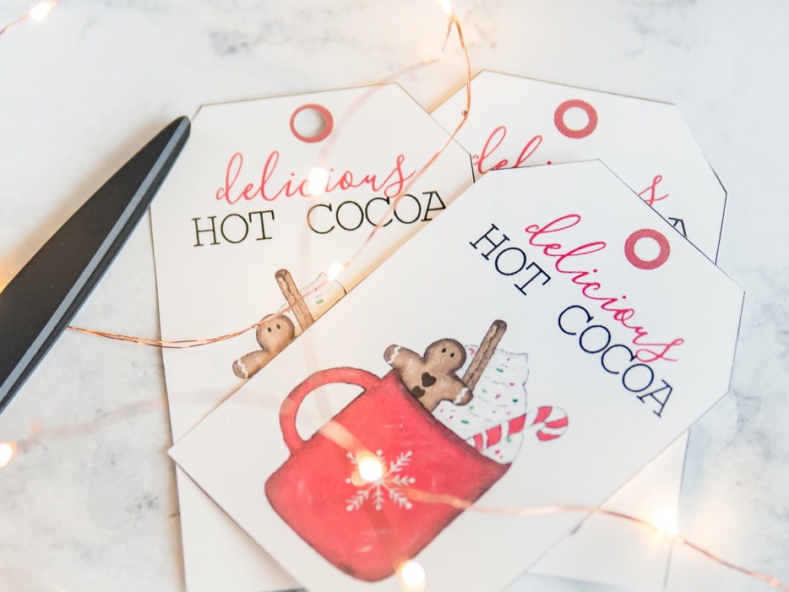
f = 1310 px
The estimated depth of the scissors blade at x=7, y=339 from the camera is 0.287 meters.
Taking depth into account, the paper gift tag at x=471, y=422 and the scissors blade at x=7, y=339 are 0.109 meters apart.
The spot at pixel x=438, y=126 appears at a camera distance of 0.321 meters.
The camera's distance to the paper gift tag at x=471, y=422 comes out to 0.306 meters.
Measured point to point, the stack of gift tags at x=435, y=346 and the spot at pixel x=495, y=149 are 0.053 meters apart.
The stack of gift tags at x=435, y=346 is at a depth of 0.310 meters.
The estimated distance from the spot at pixel x=438, y=126 to the spot at pixel x=368, y=334 is 0.055 meters.
